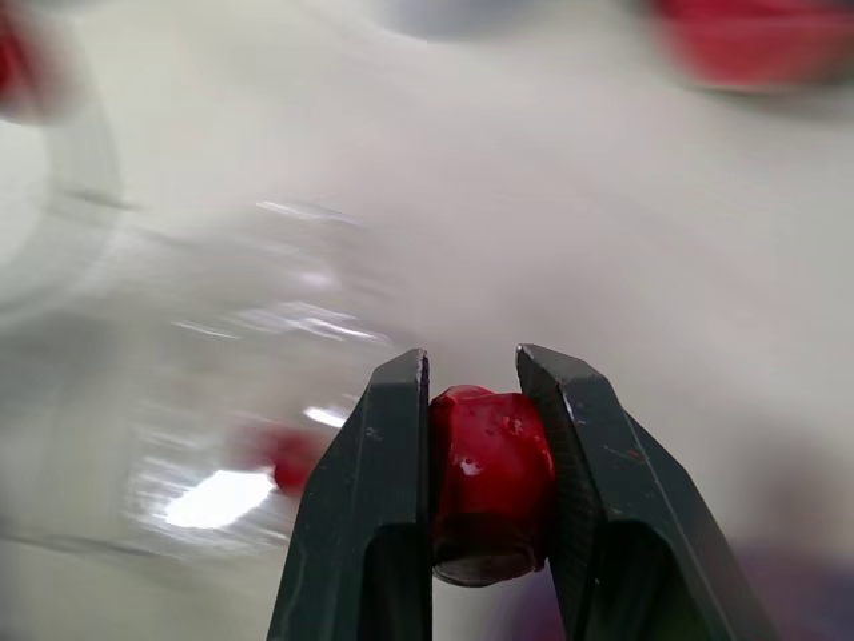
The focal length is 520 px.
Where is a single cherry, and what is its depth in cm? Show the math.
Position in the image: (491, 482)
Endpoints: (493, 391), (495, 582)
Span in the image = √((495 - 493)² + (582 - 391)²) = 191 px
Real span ≈ 2.8 cm
Distance from the camera = focal length × real span / span in the image = 520 × 2.8 / 191 = 7.6 cm
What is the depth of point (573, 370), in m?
0.080
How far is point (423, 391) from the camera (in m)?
0.076
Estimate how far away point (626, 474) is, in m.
0.061
